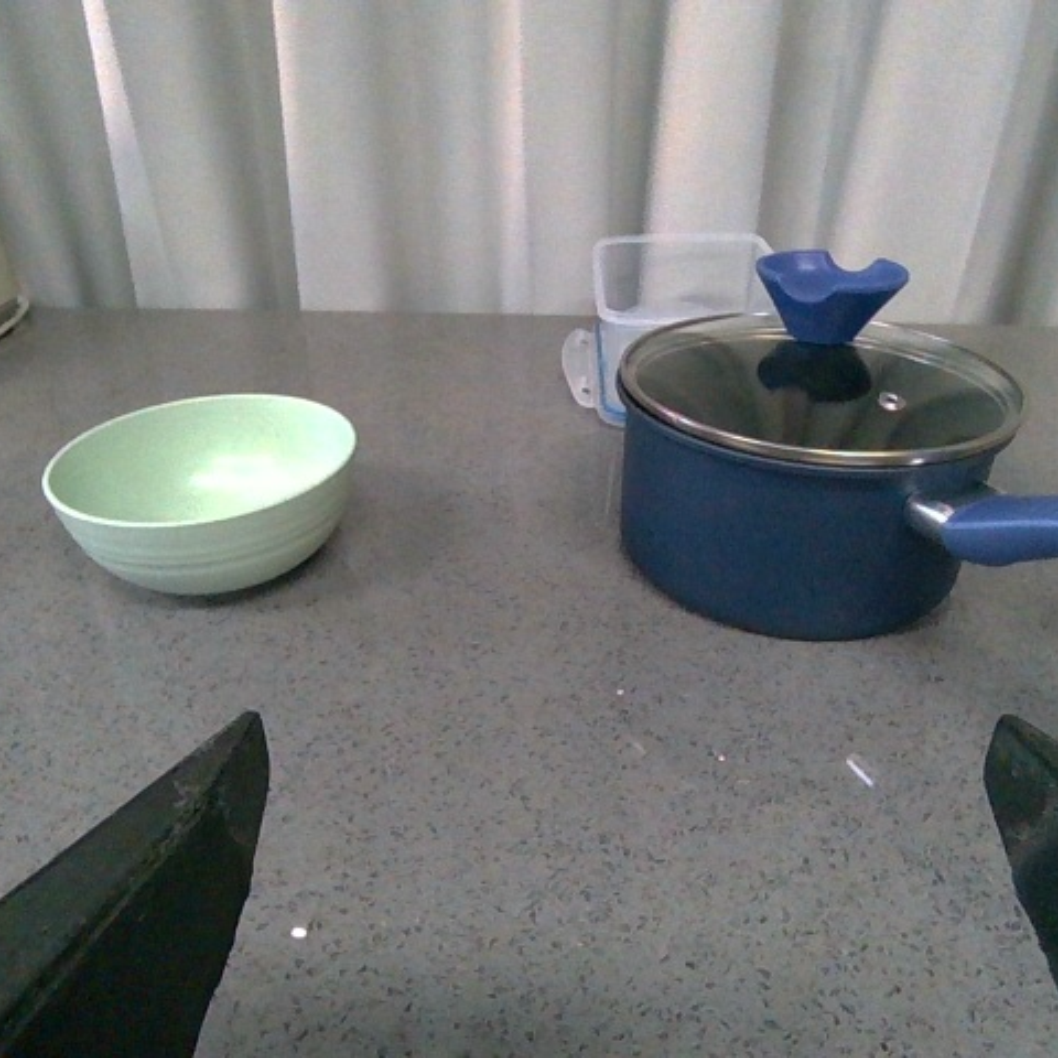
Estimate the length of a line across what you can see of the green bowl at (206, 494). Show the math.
Actual span ≈ 12.4 cm
Edges: (45, 494), (347, 494)
Apparent span = 347 - 45 = 302 px
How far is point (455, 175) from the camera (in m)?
0.748
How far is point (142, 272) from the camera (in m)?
0.780
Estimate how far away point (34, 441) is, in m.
0.547
